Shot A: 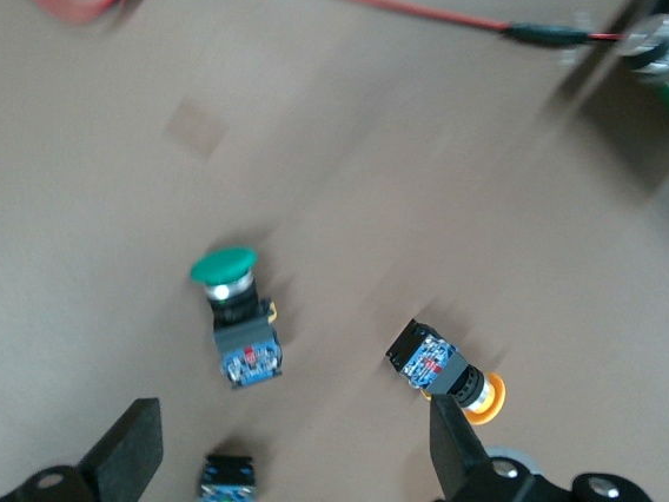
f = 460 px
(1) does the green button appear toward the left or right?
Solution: Left
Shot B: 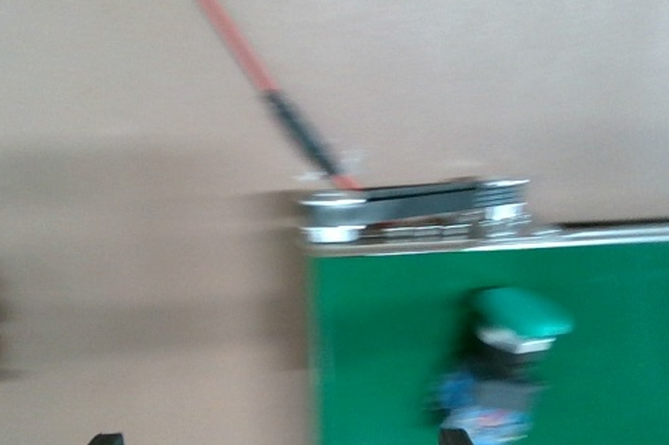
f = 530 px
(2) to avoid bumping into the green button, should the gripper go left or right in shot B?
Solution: Left
